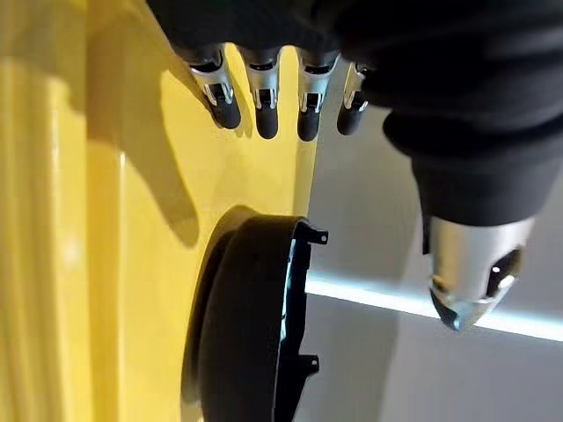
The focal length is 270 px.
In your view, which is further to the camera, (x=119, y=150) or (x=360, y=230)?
(x=360, y=230)

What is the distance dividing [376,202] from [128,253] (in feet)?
2.49

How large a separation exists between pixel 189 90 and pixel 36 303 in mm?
95

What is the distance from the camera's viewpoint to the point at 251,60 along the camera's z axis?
0.11m

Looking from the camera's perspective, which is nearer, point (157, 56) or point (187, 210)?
point (157, 56)

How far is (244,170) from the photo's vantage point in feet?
0.61

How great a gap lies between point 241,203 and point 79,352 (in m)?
0.12

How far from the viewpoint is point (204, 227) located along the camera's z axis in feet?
0.52

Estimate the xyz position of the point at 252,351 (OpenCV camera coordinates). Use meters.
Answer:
(-0.020, 0.073, 0.161)

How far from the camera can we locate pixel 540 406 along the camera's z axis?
722mm

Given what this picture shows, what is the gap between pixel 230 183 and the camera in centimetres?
17.1

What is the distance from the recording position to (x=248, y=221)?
0.18 metres

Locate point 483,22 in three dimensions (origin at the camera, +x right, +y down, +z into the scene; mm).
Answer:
(30, -32, 42)

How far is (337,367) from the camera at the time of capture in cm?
85.4

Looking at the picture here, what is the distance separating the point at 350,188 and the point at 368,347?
0.48 m

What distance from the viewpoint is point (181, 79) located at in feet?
0.36

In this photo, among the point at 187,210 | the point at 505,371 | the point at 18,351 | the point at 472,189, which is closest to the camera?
the point at 472,189

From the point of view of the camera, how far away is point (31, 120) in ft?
0.25

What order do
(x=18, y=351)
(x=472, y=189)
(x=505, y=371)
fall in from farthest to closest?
(x=505, y=371) → (x=18, y=351) → (x=472, y=189)

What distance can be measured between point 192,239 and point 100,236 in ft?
0.17

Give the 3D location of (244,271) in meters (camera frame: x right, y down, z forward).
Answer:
(-0.026, 0.028, 0.169)

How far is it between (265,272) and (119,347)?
8.1 centimetres

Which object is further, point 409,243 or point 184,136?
point 409,243
